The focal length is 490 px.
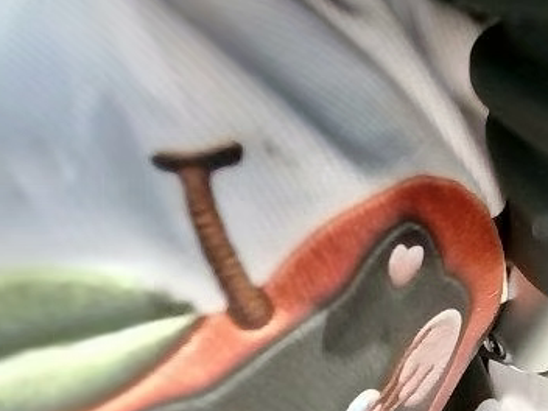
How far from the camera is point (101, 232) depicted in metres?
0.053

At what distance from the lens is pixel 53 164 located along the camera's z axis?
0.054 m

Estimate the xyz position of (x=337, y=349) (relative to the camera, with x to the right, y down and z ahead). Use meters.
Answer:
(0.009, 0.021, 0.070)

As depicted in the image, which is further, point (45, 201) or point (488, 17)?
point (488, 17)

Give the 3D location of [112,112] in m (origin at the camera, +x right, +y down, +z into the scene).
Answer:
(-0.016, -0.009, 0.056)

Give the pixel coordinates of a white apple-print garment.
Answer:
[214,391]

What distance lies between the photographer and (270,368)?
0.061m

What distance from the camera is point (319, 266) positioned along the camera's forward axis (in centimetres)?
6.2

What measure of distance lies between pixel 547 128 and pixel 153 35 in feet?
0.194

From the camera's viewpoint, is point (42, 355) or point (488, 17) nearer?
point (42, 355)

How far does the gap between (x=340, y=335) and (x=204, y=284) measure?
0.025 metres

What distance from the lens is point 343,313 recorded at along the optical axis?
7.0 centimetres

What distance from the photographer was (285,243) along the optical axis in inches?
2.33

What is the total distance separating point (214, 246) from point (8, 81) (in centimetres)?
2.5

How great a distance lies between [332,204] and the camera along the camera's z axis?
2.45 inches

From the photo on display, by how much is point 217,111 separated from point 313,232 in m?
0.018

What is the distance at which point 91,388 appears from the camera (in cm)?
5.2
